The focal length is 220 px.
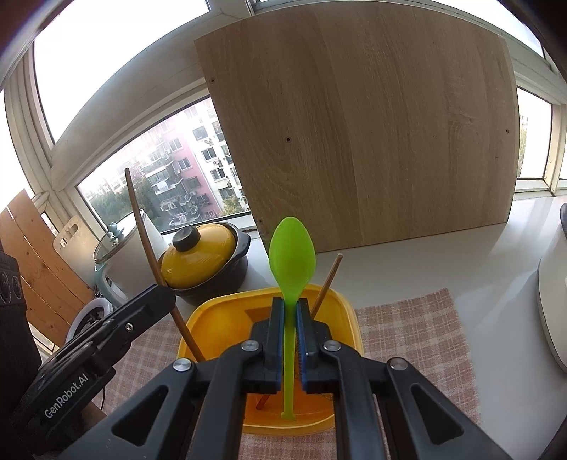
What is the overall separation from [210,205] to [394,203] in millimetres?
412

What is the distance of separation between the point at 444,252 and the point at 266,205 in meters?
0.33

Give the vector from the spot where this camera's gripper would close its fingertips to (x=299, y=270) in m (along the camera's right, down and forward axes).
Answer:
(0.007, -0.022, -0.005)

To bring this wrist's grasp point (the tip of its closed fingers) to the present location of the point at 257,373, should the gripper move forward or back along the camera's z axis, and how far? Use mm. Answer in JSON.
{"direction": "back", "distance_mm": 60}

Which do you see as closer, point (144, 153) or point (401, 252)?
point (401, 252)

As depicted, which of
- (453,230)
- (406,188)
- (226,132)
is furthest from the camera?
(453,230)

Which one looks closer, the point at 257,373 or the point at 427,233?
the point at 257,373

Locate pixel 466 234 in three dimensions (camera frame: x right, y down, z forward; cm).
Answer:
(35.8, -2.1, 31.9)

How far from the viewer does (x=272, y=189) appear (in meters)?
0.33

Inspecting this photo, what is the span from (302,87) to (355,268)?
0.29 meters

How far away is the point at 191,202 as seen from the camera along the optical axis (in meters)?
0.51

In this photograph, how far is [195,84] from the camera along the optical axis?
10.22 inches

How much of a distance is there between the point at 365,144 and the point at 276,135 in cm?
12.8

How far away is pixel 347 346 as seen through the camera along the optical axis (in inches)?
3.15

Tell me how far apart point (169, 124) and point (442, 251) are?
0.59m

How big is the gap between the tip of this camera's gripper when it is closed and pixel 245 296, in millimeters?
69

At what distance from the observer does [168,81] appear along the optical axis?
0.798ft

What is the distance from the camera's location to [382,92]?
221 millimetres

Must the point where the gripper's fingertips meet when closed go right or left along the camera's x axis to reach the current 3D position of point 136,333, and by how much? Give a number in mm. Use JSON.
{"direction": "left", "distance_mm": 85}

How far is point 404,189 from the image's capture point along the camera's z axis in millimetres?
304

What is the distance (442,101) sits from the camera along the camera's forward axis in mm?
206

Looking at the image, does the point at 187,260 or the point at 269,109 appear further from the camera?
the point at 187,260

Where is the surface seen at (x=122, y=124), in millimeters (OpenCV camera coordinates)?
(-320, -239, 287)

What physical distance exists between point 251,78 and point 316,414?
16.85 inches

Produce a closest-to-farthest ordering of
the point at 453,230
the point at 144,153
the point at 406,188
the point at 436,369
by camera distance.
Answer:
1. the point at 436,369
2. the point at 406,188
3. the point at 453,230
4. the point at 144,153

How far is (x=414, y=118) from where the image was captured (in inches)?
9.22

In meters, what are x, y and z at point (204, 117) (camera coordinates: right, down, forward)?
(-0.162, -0.255, 0.359)
